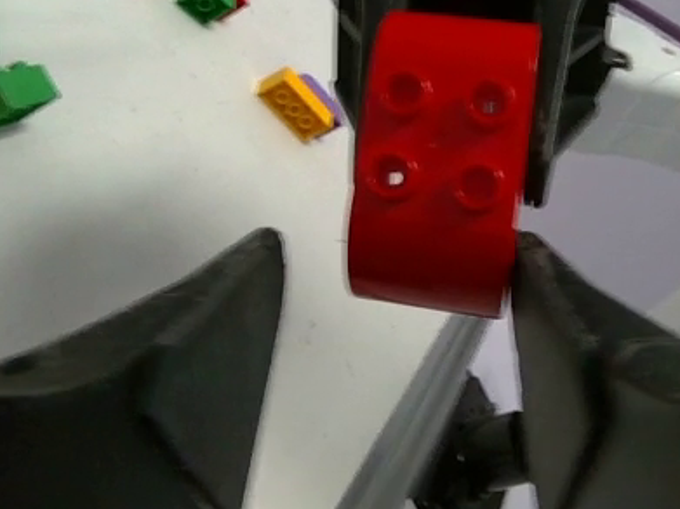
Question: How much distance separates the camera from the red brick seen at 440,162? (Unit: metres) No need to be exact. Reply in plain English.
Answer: The estimated depth of the red brick seen at 440,162 from the camera is 0.13 m.

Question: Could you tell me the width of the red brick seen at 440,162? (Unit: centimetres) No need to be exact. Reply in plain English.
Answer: The true width of the red brick seen at 440,162 is 3 cm.

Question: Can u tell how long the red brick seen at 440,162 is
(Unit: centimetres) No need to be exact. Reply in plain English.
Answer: The longest side of the red brick seen at 440,162 is approximately 6 cm.

